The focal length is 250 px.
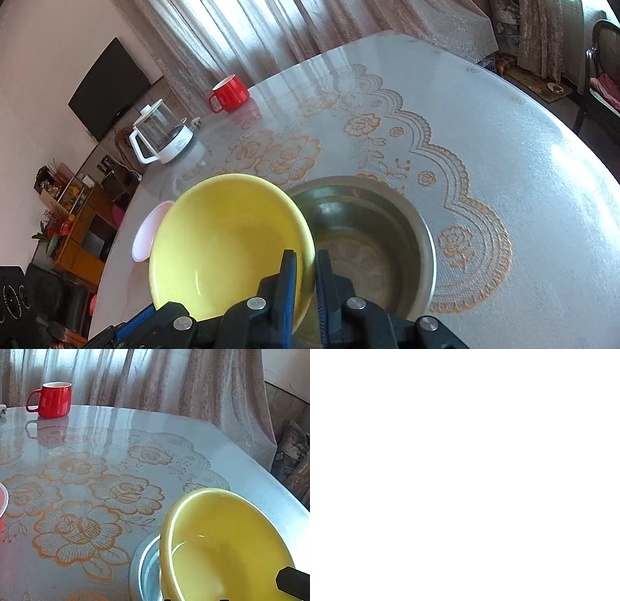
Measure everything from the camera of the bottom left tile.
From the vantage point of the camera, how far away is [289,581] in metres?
0.137

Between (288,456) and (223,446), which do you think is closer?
(223,446)

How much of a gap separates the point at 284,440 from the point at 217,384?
1.233 metres

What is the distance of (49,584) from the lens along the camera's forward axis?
0.692 feet

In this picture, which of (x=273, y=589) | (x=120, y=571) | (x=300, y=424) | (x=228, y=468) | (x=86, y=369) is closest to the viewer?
(x=273, y=589)

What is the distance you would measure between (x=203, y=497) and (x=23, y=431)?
0.502m

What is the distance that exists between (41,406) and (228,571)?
61.2cm

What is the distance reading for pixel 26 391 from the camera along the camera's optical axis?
5.032 ft

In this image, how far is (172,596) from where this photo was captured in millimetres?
101

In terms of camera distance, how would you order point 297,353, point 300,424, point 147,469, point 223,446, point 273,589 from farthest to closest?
point 300,424 > point 297,353 > point 223,446 > point 147,469 > point 273,589

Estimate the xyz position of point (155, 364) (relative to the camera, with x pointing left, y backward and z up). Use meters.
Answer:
(0.025, -1.679, 0.813)

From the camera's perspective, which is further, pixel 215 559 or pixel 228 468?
pixel 228 468

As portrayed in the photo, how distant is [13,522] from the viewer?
273mm

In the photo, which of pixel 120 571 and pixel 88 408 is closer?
pixel 120 571

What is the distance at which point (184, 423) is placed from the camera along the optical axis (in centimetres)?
78.9

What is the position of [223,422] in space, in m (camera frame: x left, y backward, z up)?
(-0.481, -1.749, 0.403)

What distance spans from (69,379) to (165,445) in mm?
1351

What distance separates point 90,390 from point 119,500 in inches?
61.54

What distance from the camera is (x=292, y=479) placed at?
2.207m

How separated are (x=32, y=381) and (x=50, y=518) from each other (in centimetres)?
161.0

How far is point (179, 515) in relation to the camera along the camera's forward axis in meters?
0.149

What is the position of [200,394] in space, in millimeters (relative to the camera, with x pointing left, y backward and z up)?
(-297, -1699, 590)

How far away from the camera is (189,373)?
5.487ft
